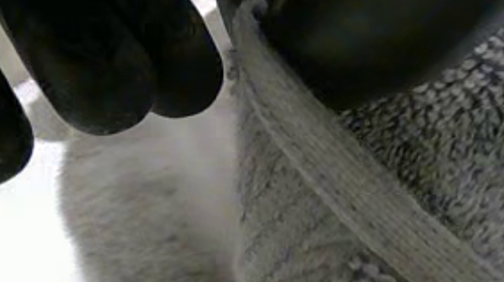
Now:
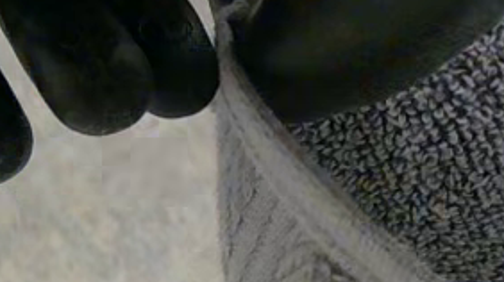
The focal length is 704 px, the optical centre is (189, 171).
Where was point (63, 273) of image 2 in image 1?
out of view
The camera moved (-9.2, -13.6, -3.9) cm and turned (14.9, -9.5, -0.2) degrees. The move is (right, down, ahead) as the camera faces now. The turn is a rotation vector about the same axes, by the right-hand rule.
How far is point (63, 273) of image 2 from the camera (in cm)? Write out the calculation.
Match in image 1: out of view, so can't triangulate
Depth by eye ~ 64.9 cm
